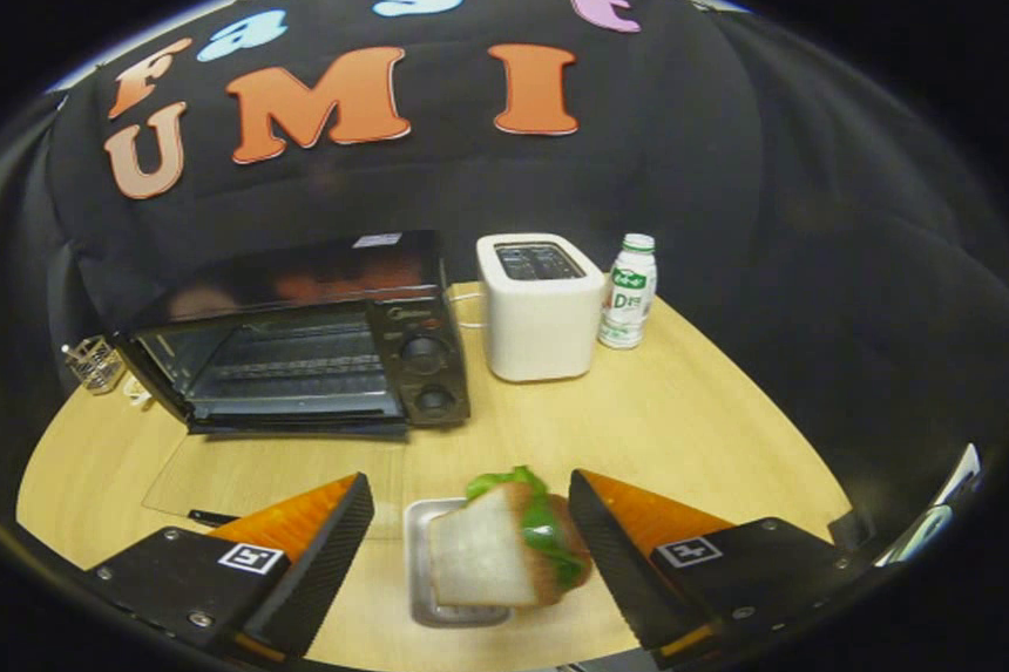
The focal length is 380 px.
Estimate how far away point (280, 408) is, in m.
0.40
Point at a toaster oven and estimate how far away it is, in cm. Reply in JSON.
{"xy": [306, 339], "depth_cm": 51.0}
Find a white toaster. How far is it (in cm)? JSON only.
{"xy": [539, 307], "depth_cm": 37.9}
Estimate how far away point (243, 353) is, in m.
0.48
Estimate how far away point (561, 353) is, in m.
0.42
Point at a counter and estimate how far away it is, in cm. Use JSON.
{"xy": [682, 415], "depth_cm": 38.1}
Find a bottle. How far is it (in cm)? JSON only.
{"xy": [629, 292], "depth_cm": 44.3}
